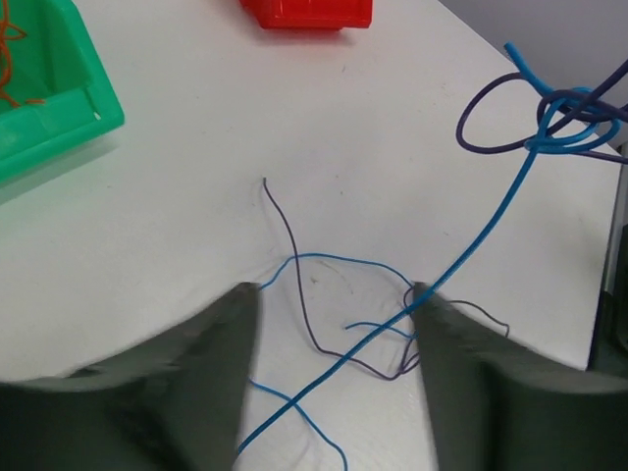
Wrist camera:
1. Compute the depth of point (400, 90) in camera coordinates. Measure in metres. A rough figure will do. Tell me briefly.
The distance from the camera to point (400, 90) is 0.45 metres.
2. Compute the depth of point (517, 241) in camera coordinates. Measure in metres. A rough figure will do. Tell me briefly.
The distance from the camera to point (517, 241) is 0.40 metres.
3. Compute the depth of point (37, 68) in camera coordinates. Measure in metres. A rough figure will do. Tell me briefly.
The distance from the camera to point (37, 68) is 0.27 metres.
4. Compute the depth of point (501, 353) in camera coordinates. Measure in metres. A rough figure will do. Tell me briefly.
The distance from the camera to point (501, 353) is 0.08 metres.
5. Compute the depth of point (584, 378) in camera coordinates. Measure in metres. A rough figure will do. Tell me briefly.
The distance from the camera to point (584, 378) is 0.07 metres.
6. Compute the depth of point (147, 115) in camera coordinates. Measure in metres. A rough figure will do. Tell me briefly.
The distance from the camera to point (147, 115) is 0.32 metres.
